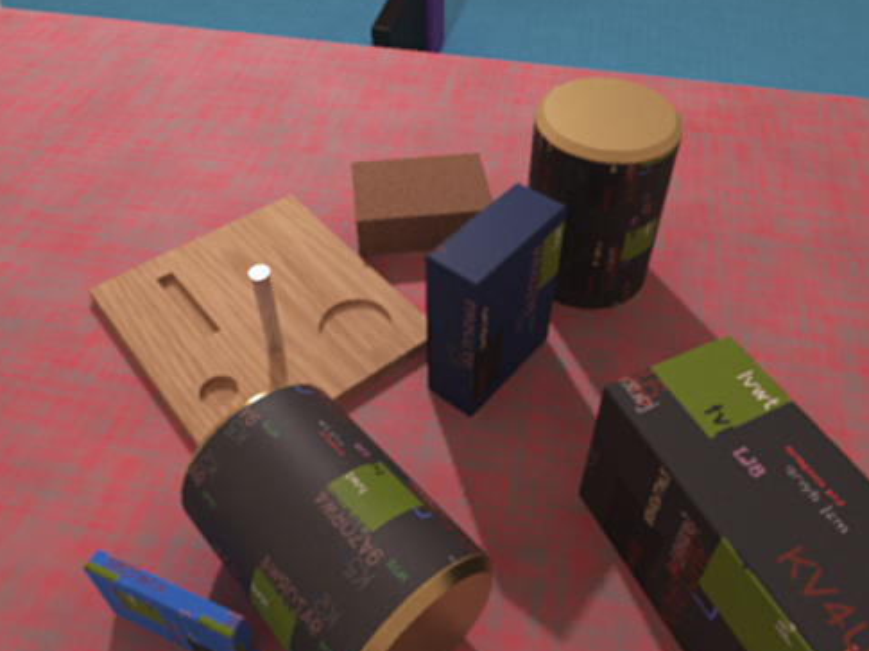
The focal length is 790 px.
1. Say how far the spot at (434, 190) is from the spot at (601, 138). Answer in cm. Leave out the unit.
13.0
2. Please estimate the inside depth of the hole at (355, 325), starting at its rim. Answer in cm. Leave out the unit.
0.4
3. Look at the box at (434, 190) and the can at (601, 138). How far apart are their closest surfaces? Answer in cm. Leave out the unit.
1.9
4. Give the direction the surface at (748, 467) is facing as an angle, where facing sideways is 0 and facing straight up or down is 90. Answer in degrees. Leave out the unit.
90
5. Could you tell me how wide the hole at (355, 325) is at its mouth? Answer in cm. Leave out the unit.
4.0
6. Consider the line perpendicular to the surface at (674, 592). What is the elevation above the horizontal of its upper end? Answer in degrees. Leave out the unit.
0
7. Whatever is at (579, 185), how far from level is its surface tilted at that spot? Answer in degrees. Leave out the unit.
90
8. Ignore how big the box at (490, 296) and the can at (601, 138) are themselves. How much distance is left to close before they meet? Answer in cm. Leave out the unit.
2.2
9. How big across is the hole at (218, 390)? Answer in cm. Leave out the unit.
2.0
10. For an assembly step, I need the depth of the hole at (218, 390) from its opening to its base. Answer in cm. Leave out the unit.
0.5
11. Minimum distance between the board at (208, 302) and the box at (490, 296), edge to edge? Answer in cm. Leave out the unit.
1.6
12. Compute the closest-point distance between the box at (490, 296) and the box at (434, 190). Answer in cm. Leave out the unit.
5.8
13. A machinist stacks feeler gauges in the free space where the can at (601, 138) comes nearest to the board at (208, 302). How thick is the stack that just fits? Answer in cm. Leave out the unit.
6.4
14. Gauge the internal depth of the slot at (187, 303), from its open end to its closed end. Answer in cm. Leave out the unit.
0.5
